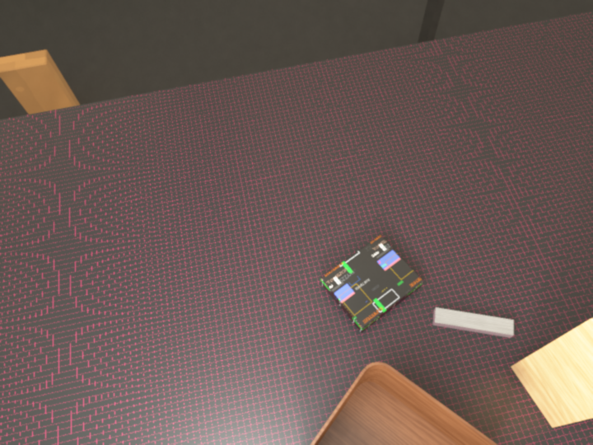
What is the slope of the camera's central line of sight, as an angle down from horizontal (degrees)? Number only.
62

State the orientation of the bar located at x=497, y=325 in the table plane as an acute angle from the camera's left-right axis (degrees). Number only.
10

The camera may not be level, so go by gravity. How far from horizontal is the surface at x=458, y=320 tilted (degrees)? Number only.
1

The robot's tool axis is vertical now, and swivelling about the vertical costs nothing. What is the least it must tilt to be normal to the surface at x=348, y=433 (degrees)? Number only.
0

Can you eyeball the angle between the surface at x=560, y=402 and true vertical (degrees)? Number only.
0

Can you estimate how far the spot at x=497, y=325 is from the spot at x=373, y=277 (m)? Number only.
0.18

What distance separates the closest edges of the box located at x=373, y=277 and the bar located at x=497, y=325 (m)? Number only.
0.04

